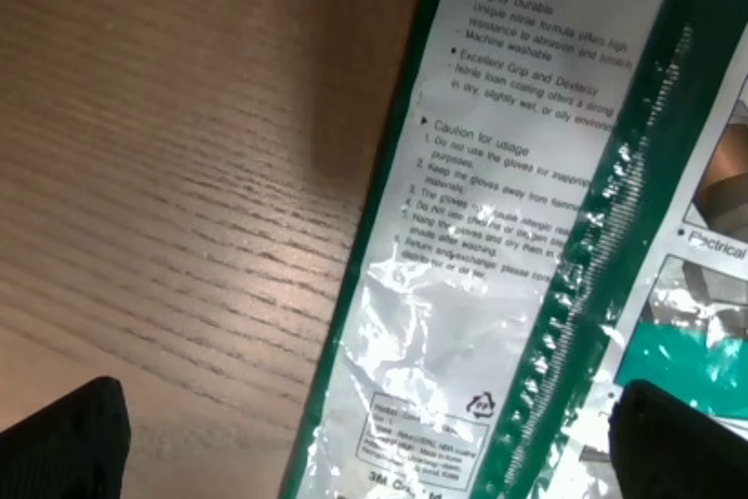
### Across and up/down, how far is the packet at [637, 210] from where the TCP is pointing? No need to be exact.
3 inches to the right / 0 inches up

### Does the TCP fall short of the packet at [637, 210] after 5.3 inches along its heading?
No

